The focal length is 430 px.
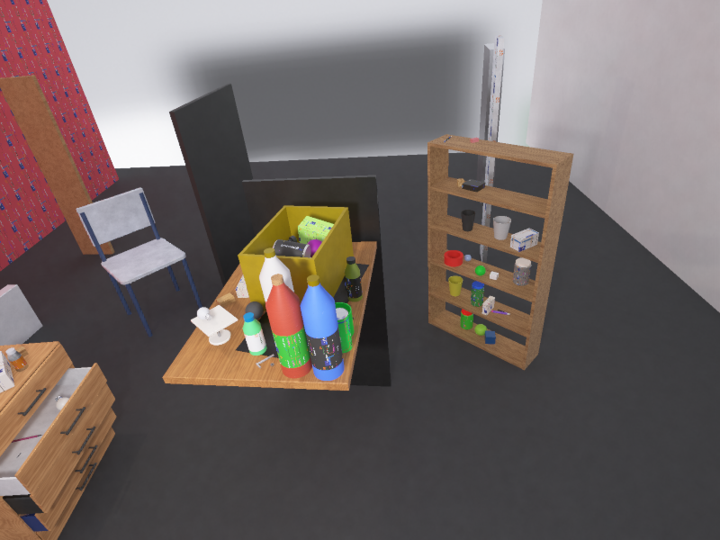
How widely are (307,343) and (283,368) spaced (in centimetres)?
10.2

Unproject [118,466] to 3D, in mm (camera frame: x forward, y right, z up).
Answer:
(2115, -1177, -958)

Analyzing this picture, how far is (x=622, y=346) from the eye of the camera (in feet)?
8.18

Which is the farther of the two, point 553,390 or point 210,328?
point 553,390

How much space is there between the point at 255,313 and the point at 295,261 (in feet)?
0.78

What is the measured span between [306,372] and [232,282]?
613 millimetres

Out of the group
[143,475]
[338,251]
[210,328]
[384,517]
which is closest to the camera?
[210,328]

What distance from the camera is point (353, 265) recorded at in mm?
1426

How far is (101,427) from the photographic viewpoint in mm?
2083

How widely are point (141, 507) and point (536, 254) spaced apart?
214.5 cm

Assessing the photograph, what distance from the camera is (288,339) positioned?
113.6 cm

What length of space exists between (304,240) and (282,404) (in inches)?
45.41

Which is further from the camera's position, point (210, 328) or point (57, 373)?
point (57, 373)

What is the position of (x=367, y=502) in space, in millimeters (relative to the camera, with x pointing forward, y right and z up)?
(1857, 33, -995)

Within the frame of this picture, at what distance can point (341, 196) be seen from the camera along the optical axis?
1.81 meters

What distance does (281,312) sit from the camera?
1088mm

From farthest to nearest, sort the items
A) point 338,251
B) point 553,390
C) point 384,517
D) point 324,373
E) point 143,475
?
1. point 553,390
2. point 143,475
3. point 384,517
4. point 338,251
5. point 324,373

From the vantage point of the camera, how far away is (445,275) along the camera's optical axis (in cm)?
273.9

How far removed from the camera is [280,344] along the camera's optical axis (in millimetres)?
1150

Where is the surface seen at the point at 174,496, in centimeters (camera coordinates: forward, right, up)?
(195.9, -83.9, -102.2)

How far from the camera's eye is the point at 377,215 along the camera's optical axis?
183.7cm

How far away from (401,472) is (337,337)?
112.1cm

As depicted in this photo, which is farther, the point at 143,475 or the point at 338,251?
the point at 143,475
